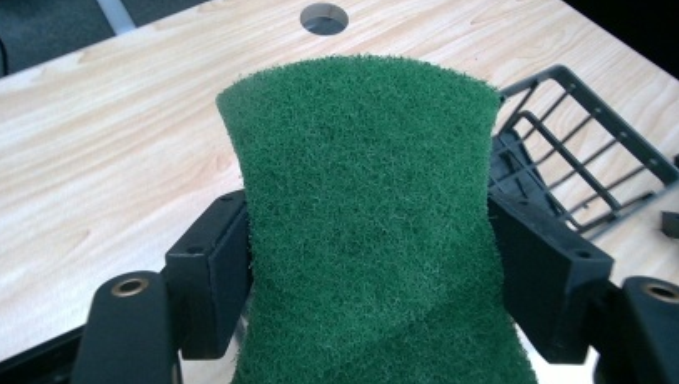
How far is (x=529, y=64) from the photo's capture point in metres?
0.37

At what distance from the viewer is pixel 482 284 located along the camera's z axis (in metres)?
0.08

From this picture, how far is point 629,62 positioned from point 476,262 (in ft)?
1.42

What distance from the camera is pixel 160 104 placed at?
0.31 metres

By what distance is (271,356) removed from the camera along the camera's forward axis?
2.81 inches

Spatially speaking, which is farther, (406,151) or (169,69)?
(169,69)

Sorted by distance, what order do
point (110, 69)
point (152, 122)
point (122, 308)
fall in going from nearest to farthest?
point (122, 308), point (152, 122), point (110, 69)

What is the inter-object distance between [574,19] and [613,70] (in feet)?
0.26

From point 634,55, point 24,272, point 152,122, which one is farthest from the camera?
point 634,55

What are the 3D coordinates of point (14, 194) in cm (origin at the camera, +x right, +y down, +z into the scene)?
(-23.8, 0.2, 25.9)

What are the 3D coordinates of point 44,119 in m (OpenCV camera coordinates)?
(-0.241, -0.059, 0.289)

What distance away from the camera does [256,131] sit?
78mm

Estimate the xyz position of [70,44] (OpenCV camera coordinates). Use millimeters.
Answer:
(-895, -492, 1185)

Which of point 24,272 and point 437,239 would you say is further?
point 24,272

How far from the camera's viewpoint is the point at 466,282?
0.08 metres

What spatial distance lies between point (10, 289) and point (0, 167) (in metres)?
0.10

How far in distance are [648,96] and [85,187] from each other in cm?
51.1

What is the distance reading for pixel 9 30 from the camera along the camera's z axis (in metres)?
1.18

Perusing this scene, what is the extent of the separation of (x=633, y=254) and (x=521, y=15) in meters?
0.27

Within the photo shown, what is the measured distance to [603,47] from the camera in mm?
387

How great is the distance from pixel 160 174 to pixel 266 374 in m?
0.24

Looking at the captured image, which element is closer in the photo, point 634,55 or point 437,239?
point 437,239

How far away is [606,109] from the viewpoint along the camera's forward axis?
0.669 feet
